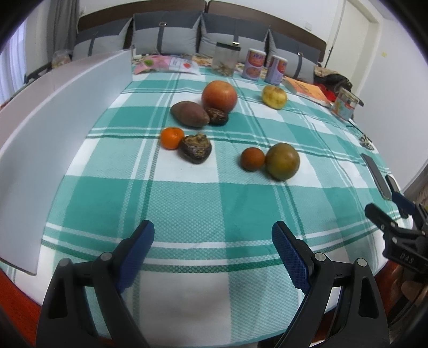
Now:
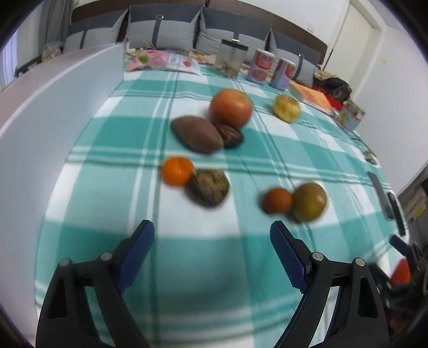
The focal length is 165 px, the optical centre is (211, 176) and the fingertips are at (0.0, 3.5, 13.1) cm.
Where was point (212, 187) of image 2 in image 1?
[196, 145]
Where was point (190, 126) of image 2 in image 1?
[183, 107]
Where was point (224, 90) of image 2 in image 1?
[212, 82]
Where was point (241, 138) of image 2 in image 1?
[226, 117]
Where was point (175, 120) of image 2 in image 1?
[173, 106]
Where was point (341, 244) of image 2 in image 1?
[324, 205]
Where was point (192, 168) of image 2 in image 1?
[183, 134]
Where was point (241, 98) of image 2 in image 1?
[226, 87]
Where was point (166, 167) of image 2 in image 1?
[163, 134]
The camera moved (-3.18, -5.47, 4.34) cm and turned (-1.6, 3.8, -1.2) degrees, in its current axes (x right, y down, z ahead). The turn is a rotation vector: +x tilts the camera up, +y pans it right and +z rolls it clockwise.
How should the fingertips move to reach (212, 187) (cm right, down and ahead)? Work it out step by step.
In image 1: (196, 145)
Lens distortion: small
Without the rotation = (196, 145) rotated by (1.6, -3.8, 1.2) degrees = (185, 139)
Disparity in y = 139 - 187 = -48 px
Pixels from centre = 139 - 176 = -37 px
Depth = (focal length · move down - pixels from centre · move ahead) / disparity = (165 · (-5.47) - (-37) · 4.34) / (-48) = (-902.55 - (-160.58)) / (-48) = -741.97 / (-48) = 15.5 cm
Right of the camera = (x - centre x) · depth / focal length = (212 - 211) · 15.5 / 165 = 0.1 cm
Down from the camera = (y - centre y) · depth / focal length = (187 - 176) · 15.5 / 165 = 1.0 cm
From the fingertips = (right, down, depth) - fingertips = (0.1, 1.0, 15.5) - (0.0, 3.5, 13.1) = (0.1, -2.5, 2.4) cm
Between the fingers? no
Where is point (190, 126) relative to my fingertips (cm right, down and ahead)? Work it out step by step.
In image 1: (183, 107)
Lens distortion: too large to triangulate
Estimated depth ≈ 18.9 cm
Right of the camera ≈ -2.6 cm
Down from the camera ≈ -6.0 cm
From the fingertips = (right, down, depth) - fingertips = (-2.6, -6.0, 18.9) - (0.0, 3.5, 13.1) = (-2.6, -9.5, 5.8) cm
Between the fingers? no
